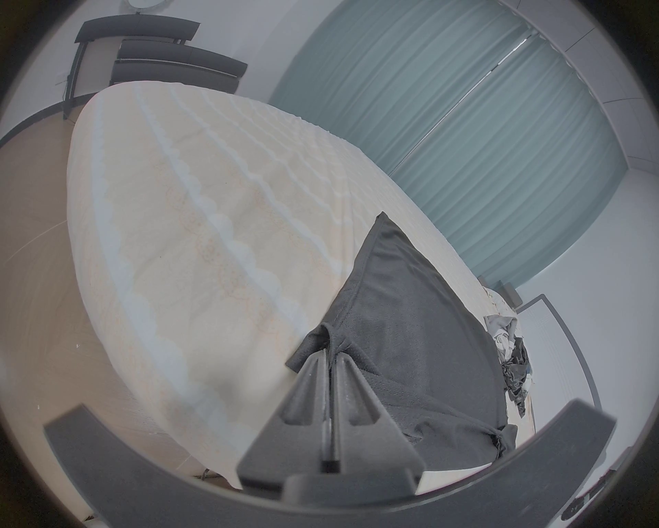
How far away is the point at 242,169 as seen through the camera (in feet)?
0.586

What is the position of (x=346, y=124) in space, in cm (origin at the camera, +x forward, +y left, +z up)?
(137.9, -16.9, 128.5)

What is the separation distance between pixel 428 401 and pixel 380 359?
0.063 m

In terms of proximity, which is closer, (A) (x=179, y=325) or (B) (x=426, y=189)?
(A) (x=179, y=325)

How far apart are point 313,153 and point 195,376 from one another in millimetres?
440

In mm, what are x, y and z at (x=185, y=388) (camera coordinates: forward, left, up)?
(61, 69, -61)

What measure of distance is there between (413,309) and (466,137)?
168.2 centimetres

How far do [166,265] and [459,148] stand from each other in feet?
5.895

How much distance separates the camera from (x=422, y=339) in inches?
6.84

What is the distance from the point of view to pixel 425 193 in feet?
4.489

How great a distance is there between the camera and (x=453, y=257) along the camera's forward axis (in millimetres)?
832

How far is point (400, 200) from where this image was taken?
73.0 centimetres

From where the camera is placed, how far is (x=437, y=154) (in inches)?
46.69

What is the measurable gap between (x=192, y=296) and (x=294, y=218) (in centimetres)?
12.8

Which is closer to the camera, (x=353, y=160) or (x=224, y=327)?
(x=224, y=327)

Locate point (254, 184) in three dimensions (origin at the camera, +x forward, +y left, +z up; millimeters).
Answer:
(178, 81, 88)

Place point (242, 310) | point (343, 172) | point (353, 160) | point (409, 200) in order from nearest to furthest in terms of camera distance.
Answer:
point (242, 310)
point (343, 172)
point (353, 160)
point (409, 200)

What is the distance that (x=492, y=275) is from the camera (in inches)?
54.02

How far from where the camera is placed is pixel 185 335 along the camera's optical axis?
73mm

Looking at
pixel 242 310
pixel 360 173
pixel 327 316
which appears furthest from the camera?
pixel 360 173

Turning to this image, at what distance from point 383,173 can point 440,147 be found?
653mm

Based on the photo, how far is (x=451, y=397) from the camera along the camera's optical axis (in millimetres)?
143
